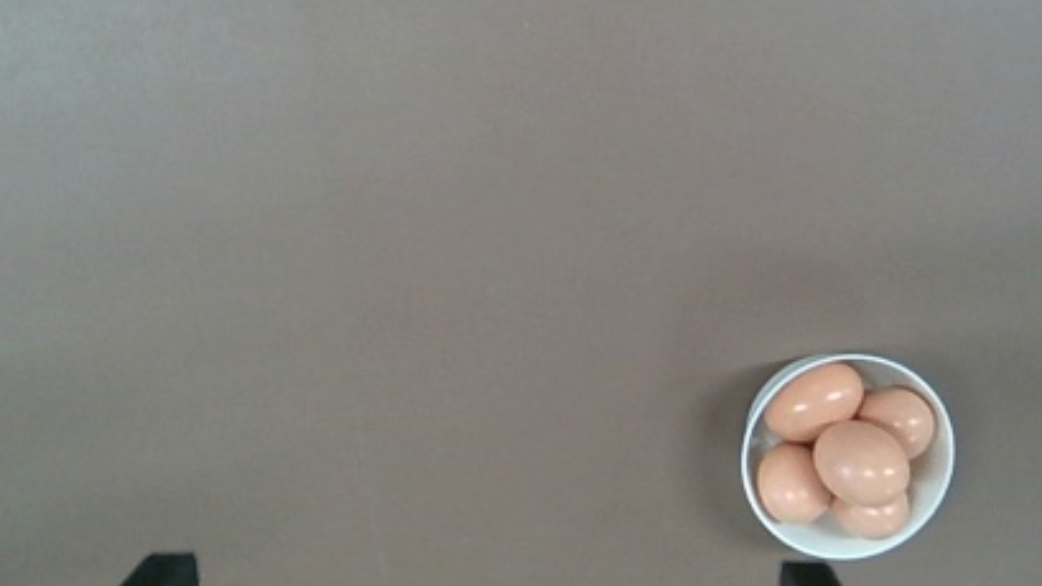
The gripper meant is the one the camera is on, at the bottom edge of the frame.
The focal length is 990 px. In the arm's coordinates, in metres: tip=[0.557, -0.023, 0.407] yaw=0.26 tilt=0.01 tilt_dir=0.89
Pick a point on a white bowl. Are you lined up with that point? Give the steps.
White bowl: at (821, 538)
Going straight down, the gripper lands at: (533, 249)
Gap right in the image ≈ 0.160 m
Gap up in the image ≈ -0.162 m
Image right, in the arm's axes = (cos(yaw), sin(yaw)) = (cos(0.26), sin(0.26)) = (0.966, 0.257)
Image up, in the arm's axes = (-sin(yaw), cos(yaw)) = (-0.257, 0.966)
Move = gap right × image right + gap up × image up = 0.160 × (0.966, 0.257) + (-0.162) × (-0.257, 0.966) = (0.196, -0.115) m
Goal = tip + move = (0.557, -0.023) + (0.196, -0.115) = (0.753, -0.138) m
Length of the move = √(0.196² + (-0.115)²) = 0.227 m
Lined up (within 0.02 m)? 0.227 ≥ 0.02, so no
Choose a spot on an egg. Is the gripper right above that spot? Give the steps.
Egg: at (816, 398)
Going straight down, the gripper lands at: (533, 249)
Gap right in the image ≈ 0.156 m
Gap up in the image ≈ -0.082 m
Image right, in the arm's axes = (cos(yaw), sin(yaw)) = (cos(0.26), sin(0.26)) = (0.966, 0.257)
Image up, in the arm's axes = (-sin(yaw), cos(yaw)) = (-0.257, 0.966)
Move = gap right × image right + gap up × image up = 0.156 × (0.966, 0.257) + (-0.082) × (-0.257, 0.966) = (0.172, -0.039) m
Goal = tip + move = (0.557, -0.023) + (0.172, -0.039) = (0.729, -0.062) m
Length of the move = √(0.172² + (-0.039)²) = 0.176 m
Lined up (within 0.02 m)? 0.176 ≥ 0.02, so no
